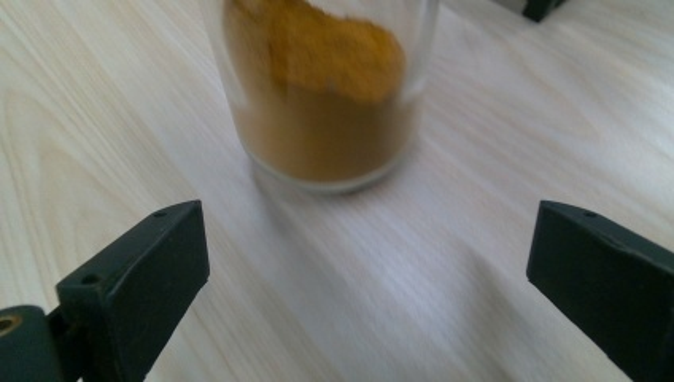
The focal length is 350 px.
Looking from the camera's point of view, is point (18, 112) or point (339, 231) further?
point (18, 112)

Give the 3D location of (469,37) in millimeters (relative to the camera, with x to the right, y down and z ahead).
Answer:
(76, -87, 196)

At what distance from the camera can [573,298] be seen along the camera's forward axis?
8.1cm

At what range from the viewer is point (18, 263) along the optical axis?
137 mm

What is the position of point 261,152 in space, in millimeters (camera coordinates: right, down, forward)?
(-31, -16, 144)

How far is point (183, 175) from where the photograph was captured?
157 mm

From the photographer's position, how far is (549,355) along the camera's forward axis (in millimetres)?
122

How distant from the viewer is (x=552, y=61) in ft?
0.617

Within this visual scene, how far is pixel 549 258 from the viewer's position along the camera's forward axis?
88mm

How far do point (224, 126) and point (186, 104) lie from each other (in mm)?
26

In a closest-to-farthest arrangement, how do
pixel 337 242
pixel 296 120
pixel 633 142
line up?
pixel 296 120 < pixel 337 242 < pixel 633 142

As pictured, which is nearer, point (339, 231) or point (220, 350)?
point (220, 350)

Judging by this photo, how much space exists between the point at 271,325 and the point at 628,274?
0.106 meters

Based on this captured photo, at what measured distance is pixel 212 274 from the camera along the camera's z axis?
136mm

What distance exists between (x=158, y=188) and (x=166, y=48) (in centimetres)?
9.1

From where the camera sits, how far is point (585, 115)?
171mm

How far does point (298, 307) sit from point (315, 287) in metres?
0.010
